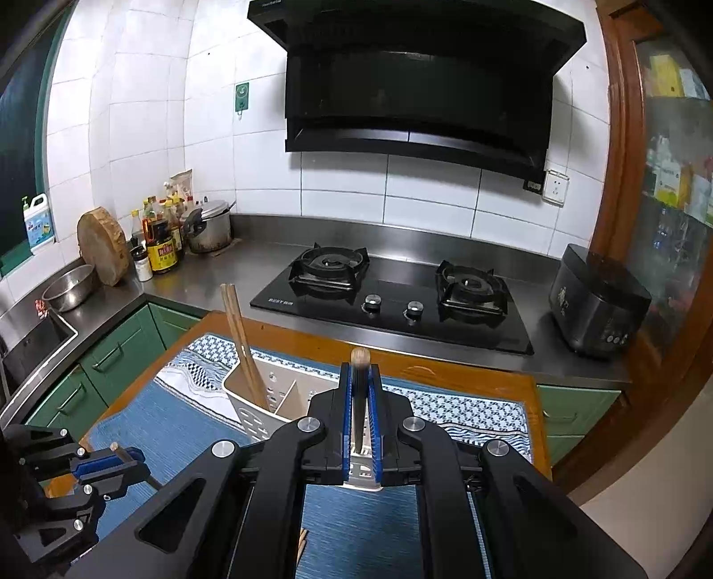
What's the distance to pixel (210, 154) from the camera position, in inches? 38.7 inches from the camera.
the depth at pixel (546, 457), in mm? Close to 318 millimeters.
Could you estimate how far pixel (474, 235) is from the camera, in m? Its depth is about 0.913 meters.
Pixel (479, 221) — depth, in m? Depth: 0.882 meters.
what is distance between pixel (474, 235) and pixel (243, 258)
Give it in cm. Best guess: 86.3 centimeters.
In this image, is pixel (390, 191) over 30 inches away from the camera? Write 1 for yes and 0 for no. 1
